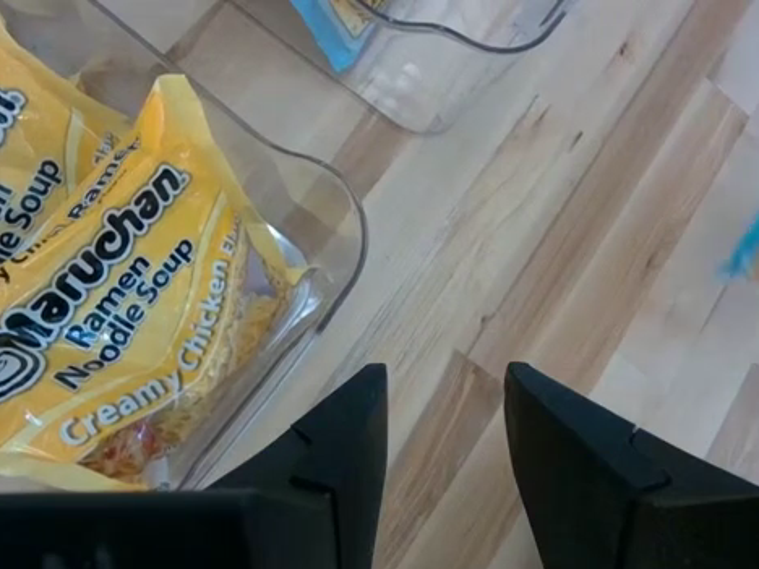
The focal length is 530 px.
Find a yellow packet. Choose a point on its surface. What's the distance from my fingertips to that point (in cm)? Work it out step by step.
Where the fingertips would meet: at (446, 389), depth ≈ 11.0 cm
Yellow packet: at (85, 339), depth ≈ 16.9 cm
Ahead = object depth − fingertip depth = 16.9 − 11.0 = 5.9 cm
Right of the fingertips ≈ -11.1 cm
Down from the fingertips ≈ -0.5 cm
Straight-line distance = √(ahead² + right² + down²) = √(5.9² + (-11.1)² + (-0.5)²) = 12.6 cm
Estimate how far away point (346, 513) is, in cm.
6.3
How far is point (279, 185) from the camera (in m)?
0.285
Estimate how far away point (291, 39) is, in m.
0.299
